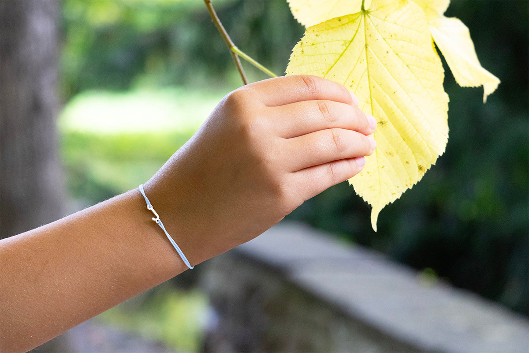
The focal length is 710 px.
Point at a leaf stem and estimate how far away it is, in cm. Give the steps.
Location: (253, 61)
Edge pixels: (232, 47), (276, 76)
Span in pixels = sqrt((276 - 232)**2 + (76 - 47)**2) = 53 px
Physical span ~ 2.7 cm
Depth = focal length * physical span / span in pixels = 710 * 2.7 / 53 = 36.2 cm
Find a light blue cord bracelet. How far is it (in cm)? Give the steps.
Location: (163, 227)
Edge pixels: (139, 185), (189, 268)
Span in pixels = sqrt((189 - 139)**2 + (268 - 185)**2) = 97 px
Physical span ~ 5.1 cm
Depth = focal length * physical span / span in pixels = 710 * 5.1 / 97 = 37.3 cm
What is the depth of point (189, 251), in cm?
37.9
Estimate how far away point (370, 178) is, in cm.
35.9
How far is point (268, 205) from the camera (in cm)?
36.2
